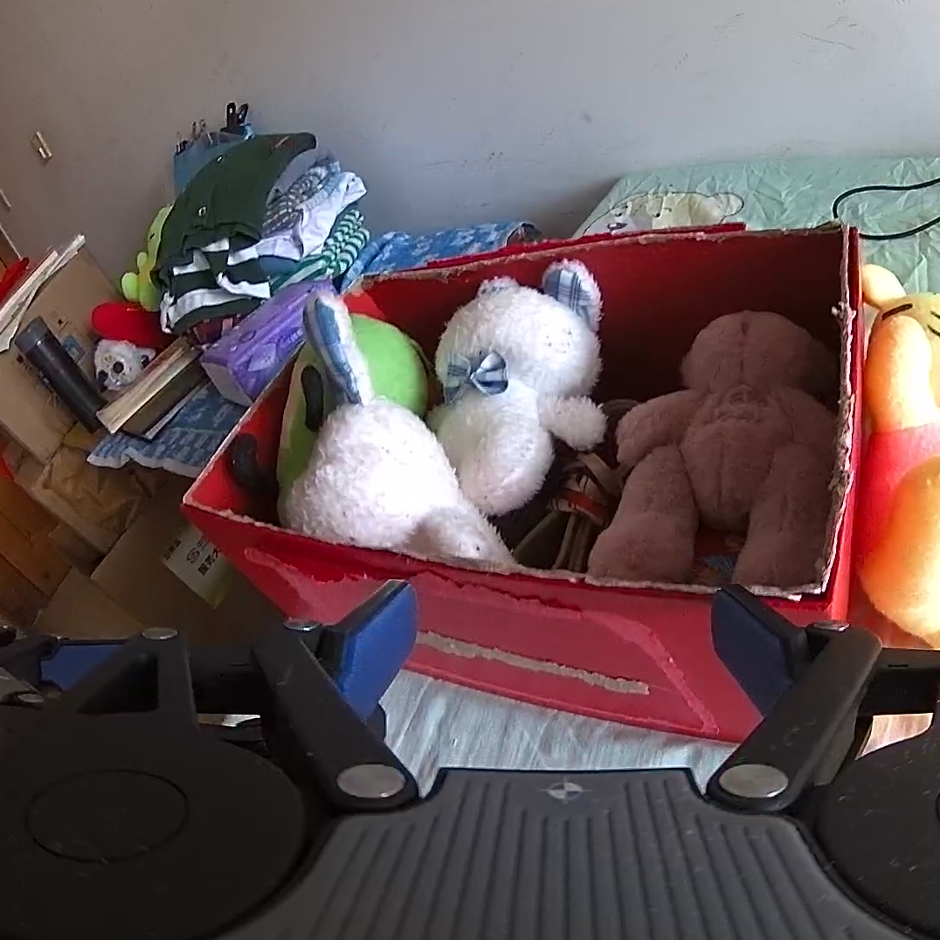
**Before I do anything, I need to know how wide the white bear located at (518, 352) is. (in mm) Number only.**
69

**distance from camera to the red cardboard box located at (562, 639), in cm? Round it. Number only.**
21

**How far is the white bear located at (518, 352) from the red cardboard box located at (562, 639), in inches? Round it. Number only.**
5

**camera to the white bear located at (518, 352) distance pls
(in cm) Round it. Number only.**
29

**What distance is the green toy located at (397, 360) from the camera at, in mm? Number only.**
316

